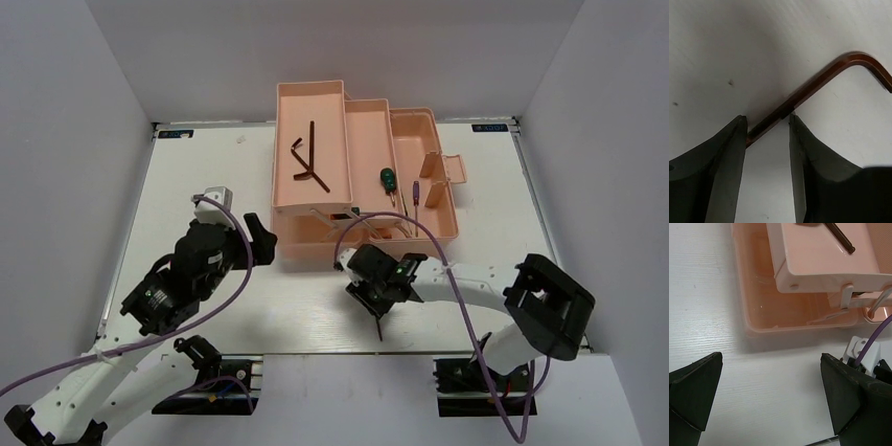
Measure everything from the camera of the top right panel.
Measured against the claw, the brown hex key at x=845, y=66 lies right.
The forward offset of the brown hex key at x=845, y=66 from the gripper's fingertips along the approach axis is 13mm.
